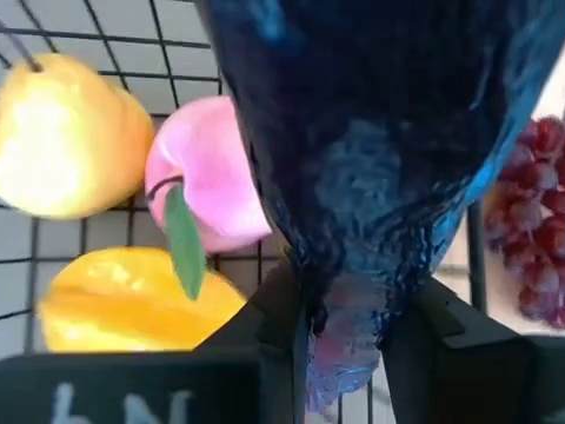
Query: Depth to the surface at (344, 404), please. In cm, please. Answer in JSON.
Result: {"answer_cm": 23.4}
Query: Please compute the straight-line distance between the dark eggplant at (390, 141) and the surface at (228, 184). In cm, please. Answer in JSON.
Result: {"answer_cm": 12.3}
Query: I want to know how far the dark eggplant at (390, 141) is from the camera. In cm, please. Answer in JSON.
Result: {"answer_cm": 4.7}
Query: Of the two, the surface at (509, 331) and the surface at (97, 220), which is closest to the camera? Answer in JSON.
Result: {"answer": "surface at (509, 331)"}
Query: How far does the camera sit from the surface at (384, 293), in cm? Answer in JSON.
Result: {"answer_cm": 7.5}
